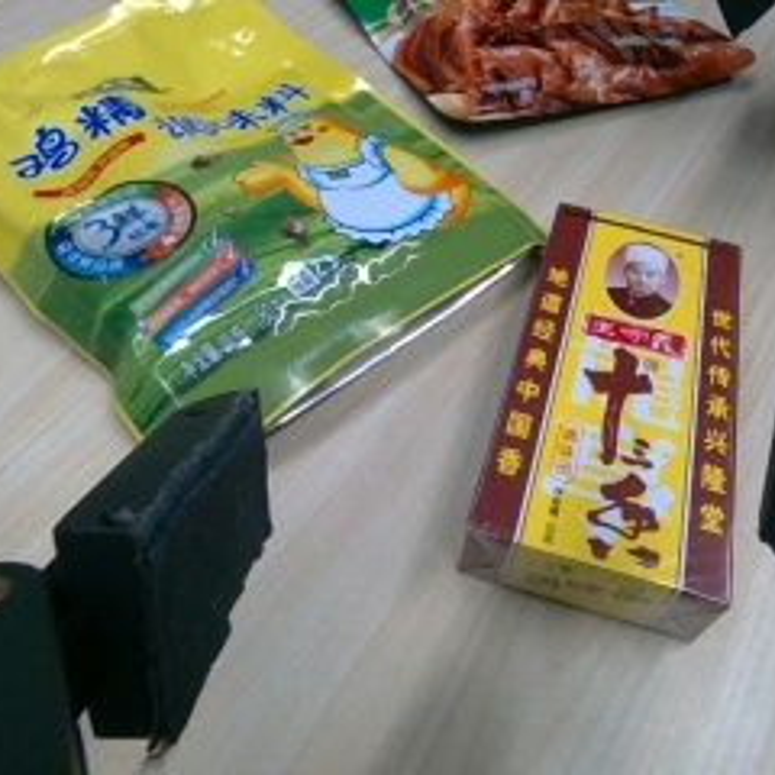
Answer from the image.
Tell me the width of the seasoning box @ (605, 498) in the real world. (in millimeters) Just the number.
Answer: 57
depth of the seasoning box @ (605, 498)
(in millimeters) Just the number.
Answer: 159
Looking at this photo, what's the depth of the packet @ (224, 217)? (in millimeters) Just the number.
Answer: 204
